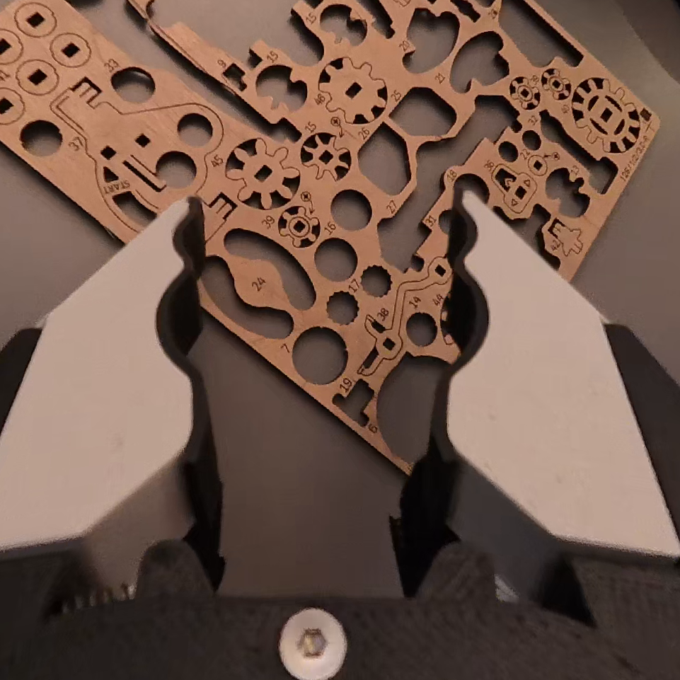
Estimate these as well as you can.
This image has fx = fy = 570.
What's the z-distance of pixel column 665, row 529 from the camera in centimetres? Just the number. 6.8
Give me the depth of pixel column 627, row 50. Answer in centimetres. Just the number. 21.3
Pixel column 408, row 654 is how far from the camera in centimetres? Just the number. 5.5
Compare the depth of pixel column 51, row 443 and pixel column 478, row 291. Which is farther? pixel column 478, row 291
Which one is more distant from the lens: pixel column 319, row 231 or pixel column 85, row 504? pixel column 319, row 231
